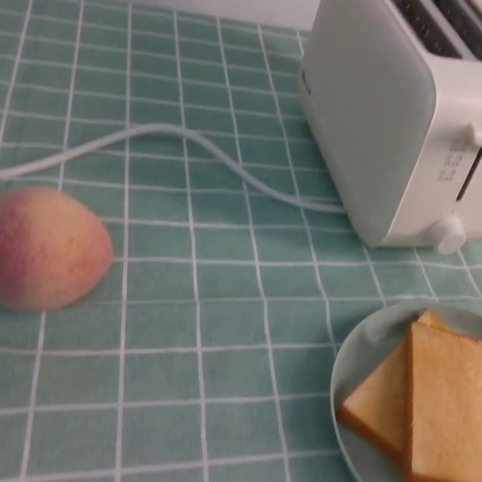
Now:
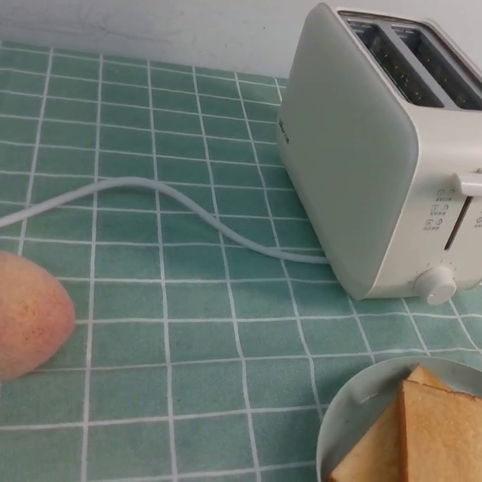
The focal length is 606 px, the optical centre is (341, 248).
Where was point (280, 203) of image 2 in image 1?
[300, 153]
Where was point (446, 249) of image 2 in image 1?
[457, 199]
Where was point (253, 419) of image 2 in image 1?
[273, 353]
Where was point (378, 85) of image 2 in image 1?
[399, 41]
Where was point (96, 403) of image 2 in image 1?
[131, 333]
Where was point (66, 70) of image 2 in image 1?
[96, 19]
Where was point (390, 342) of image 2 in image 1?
[401, 288]
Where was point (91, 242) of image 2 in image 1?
[124, 185]
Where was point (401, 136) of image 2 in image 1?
[419, 92]
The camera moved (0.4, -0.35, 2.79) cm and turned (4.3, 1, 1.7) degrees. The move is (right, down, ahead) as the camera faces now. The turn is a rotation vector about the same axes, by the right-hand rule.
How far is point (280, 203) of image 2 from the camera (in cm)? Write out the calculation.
In image 1: (300, 153)
Lens distortion: small
Corrected for the turn = (300, 153) rotated by (-4.3, -1, -1.7) degrees = (288, 200)
Parallax in x = 288 - 280 = 8 px, too small to triangulate
Estimated depth: about 55.7 cm
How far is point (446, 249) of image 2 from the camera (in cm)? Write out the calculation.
In image 1: (457, 199)
Lens distortion: small
Corrected for the turn = (457, 199) rotated by (-4.3, -1, -1.7) degrees = (445, 241)
Parallax in y = 241 - 249 = -8 px, too small to triangulate
Estimated depth: about 45.5 cm
